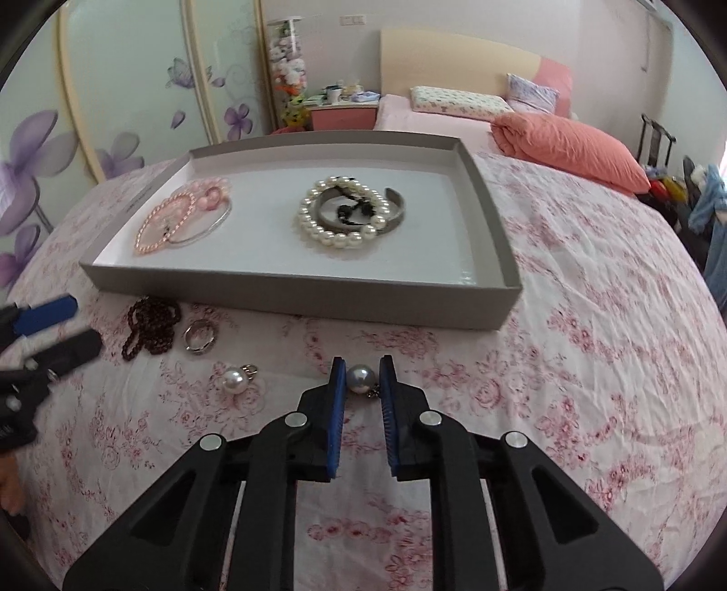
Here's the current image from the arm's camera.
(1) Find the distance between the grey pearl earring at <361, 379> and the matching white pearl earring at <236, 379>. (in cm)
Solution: 5.9 cm.
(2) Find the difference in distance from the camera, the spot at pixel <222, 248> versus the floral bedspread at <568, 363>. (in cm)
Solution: 6.8 cm.
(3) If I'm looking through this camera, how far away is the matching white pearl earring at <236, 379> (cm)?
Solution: 11.8 cm.
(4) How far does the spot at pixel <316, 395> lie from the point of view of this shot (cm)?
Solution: 8.8 cm.
